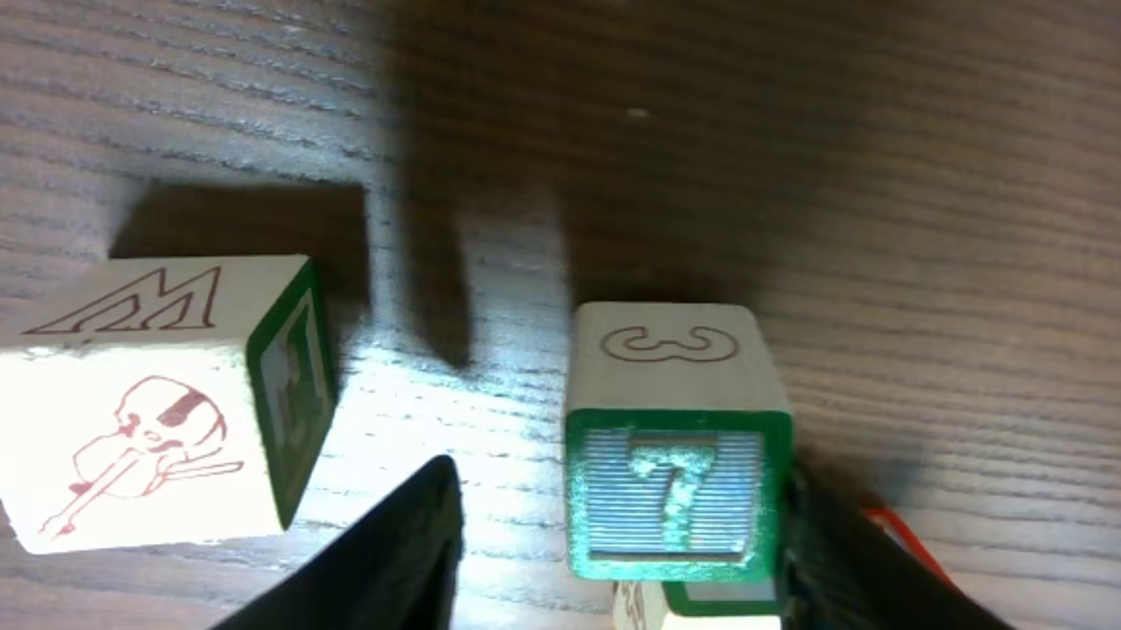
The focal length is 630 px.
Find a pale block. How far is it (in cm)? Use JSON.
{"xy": [732, 601], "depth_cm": 10.6}
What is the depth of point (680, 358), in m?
0.093
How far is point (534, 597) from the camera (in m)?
0.135
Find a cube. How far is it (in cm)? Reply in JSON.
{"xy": [162, 397], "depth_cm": 7.4}
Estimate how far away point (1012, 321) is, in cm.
12.5
